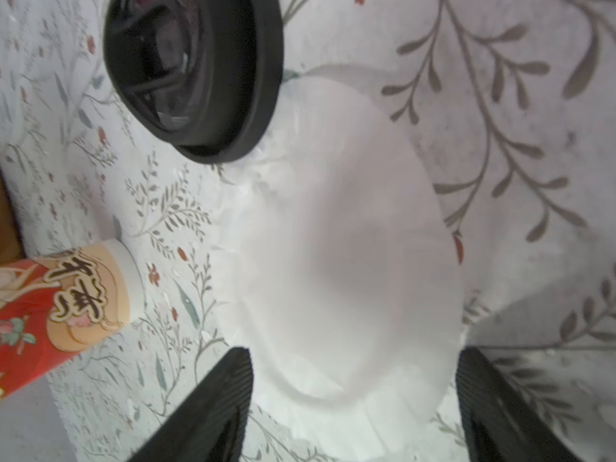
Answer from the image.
[request] my fingertips and the glossy black plastic lid at (192, 33): how far apart?
[reply] 4.7 inches
